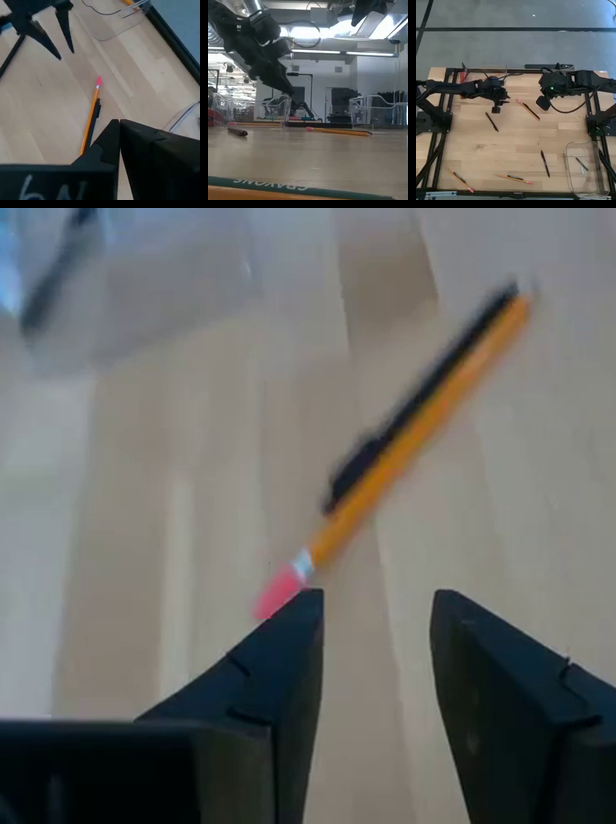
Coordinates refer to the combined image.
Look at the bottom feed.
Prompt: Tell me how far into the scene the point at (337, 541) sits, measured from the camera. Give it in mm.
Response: 228

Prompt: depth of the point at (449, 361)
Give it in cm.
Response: 25

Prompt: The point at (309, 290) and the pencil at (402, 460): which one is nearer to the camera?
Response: pencil at (402, 460)

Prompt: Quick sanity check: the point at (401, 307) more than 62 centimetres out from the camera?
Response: no

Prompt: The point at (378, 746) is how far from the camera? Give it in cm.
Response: 19

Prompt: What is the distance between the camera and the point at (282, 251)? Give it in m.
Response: 0.32

